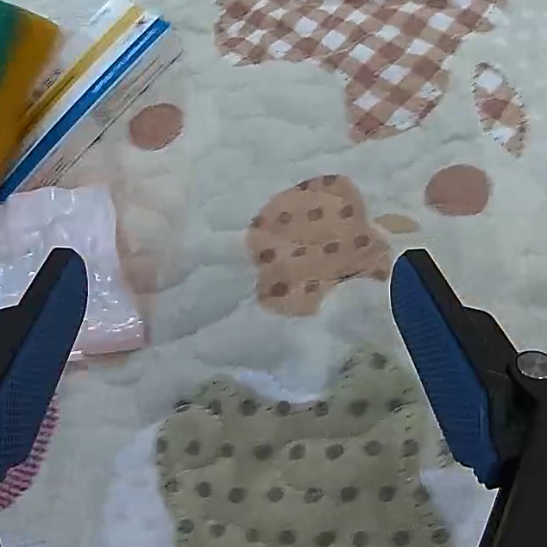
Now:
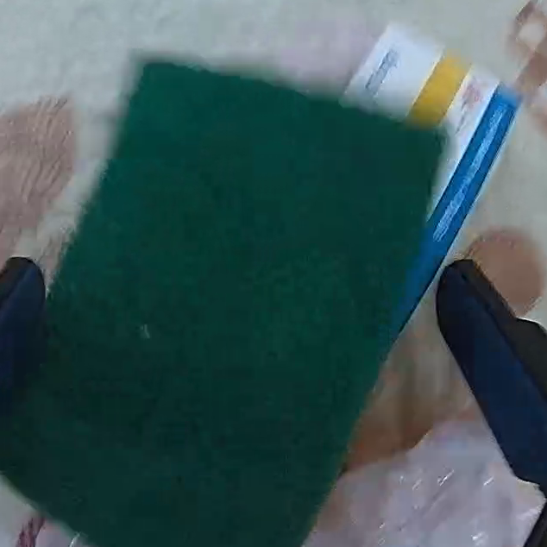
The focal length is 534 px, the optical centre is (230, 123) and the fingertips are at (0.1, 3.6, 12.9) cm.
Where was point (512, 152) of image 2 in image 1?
[190, 61]
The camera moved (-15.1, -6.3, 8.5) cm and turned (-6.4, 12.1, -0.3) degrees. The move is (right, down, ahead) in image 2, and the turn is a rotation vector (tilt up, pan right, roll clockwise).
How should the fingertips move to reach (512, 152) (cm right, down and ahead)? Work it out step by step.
Match in image 1: (190, 61)
Lens distortion: significant, but it mostly cancels in the depth
Corrected for the turn = (190, 61) rotated by (6.4, -12.1, 0.3) degrees = (71, -5)
Parallax in x = 71 - 512 = -441 px
Pixels from centre = 71 - 230 = -159 px
Depth = (focal length * move right - pixels from centre * move ahead) / parallax = (534 * (-15.1) - (-159) * 8.5) / (-441) = (-8063.4 - (-1351.5)) / (-441) = -6711.9 / (-441) = 15.2 cm
Right of the camera: about 8.9 cm
Down from the camera: about 0.9 cm
From the fingertips = (right, down, depth) - fingertips = (8.9, 0.9, 15.2) - (0.1, 3.6, 12.9) = (8.8, -2.7, 2.3) cm
Between the fingers? no
